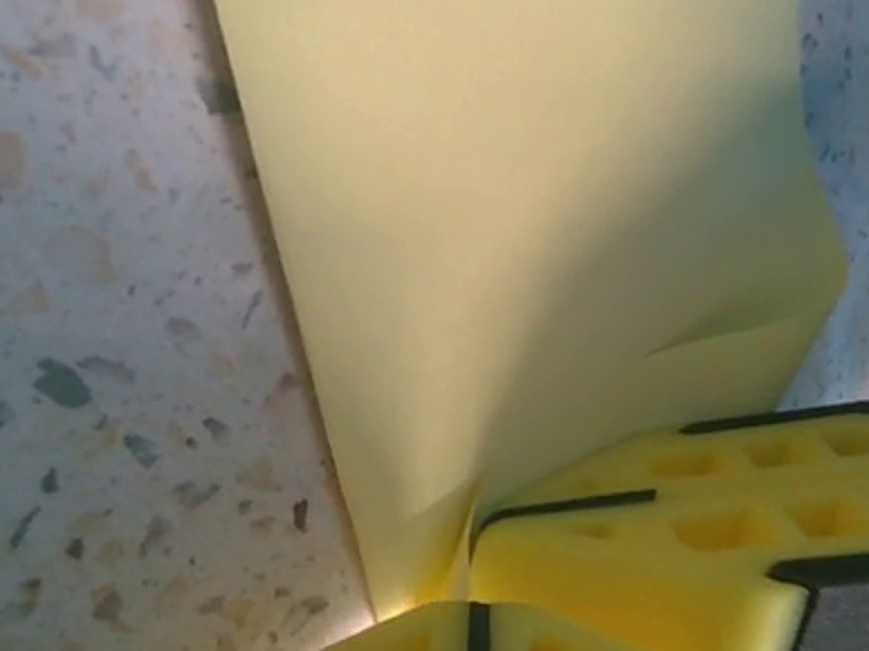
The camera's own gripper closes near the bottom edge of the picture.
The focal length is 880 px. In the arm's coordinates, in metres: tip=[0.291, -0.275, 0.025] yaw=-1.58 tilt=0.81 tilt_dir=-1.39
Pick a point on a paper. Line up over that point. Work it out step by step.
Paper: at (506, 5)
Where the gripper would land: (395, 593)
Error right in the image ≈ 0.016 m
Error up in the image ≈ 0.064 m
Image right, in the arm's axes = (cos(yaw), sin(yaw)) = (cos(-1.58), sin(-1.58)) = (-0.009, -1.000)
Image up, in the arm's axes = (-sin(yaw), cos(yaw)) = (1.000, -0.009)
Move = error right × image right + error up × image up = 0.016 × (-0.009, -1.000) + 0.064 × (1.000, -0.009) = (0.064, -0.017) m
Goal = tip + move = (0.291, -0.275) + (0.064, -0.017) = (0.355, -0.292) m
Length of the move = √(0.064² + (-0.017)²) = 0.066 m
Lined up already (within 0.02 m)? 0.066 ≥ 0.02, so no
